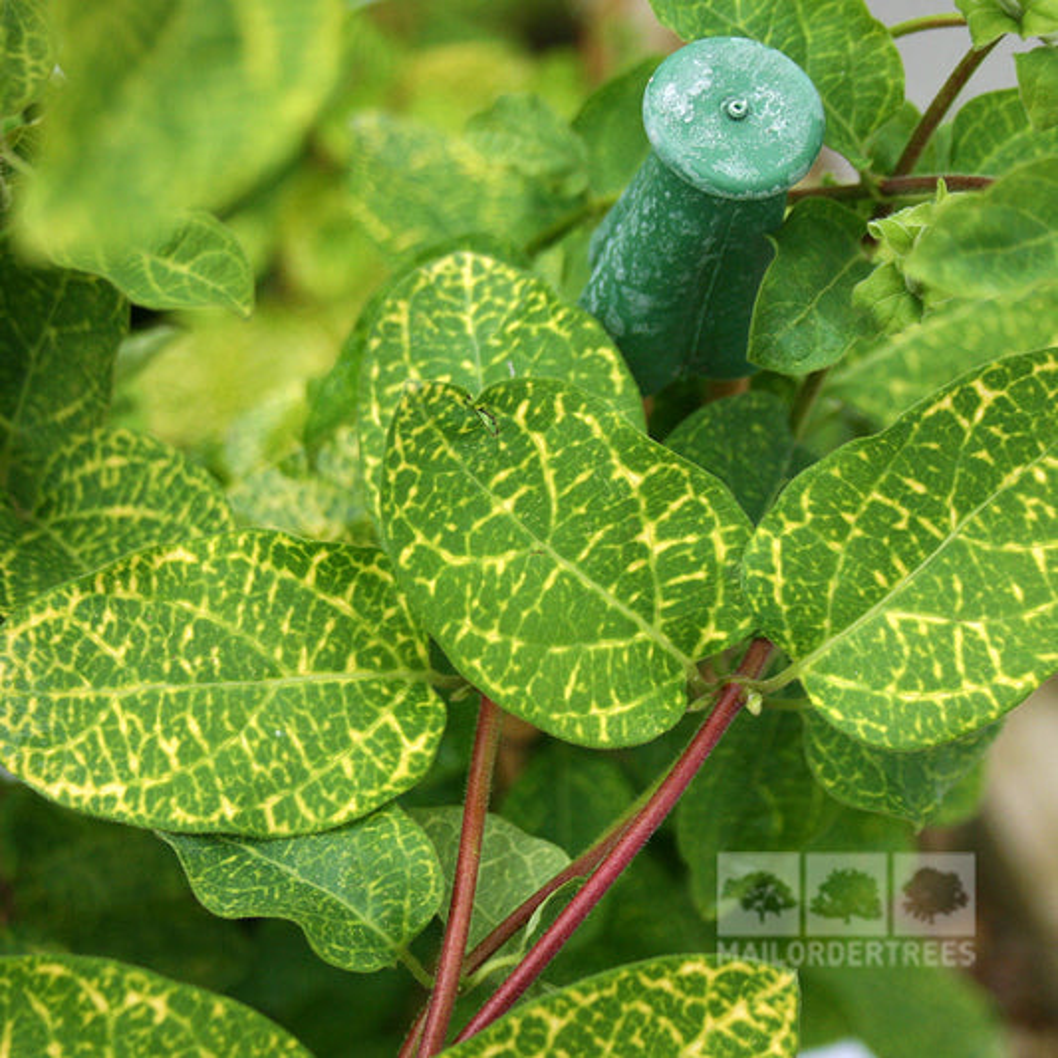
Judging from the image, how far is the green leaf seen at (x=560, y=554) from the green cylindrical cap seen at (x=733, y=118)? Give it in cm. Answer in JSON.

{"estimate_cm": 6}

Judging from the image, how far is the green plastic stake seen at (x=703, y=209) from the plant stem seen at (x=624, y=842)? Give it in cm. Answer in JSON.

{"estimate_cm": 8}

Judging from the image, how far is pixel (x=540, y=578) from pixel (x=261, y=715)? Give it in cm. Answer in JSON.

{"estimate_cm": 4}

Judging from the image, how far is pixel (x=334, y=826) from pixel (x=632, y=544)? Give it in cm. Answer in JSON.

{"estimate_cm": 5}

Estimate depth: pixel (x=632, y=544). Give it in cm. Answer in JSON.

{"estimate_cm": 21}

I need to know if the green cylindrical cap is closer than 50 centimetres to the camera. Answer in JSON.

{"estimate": true}

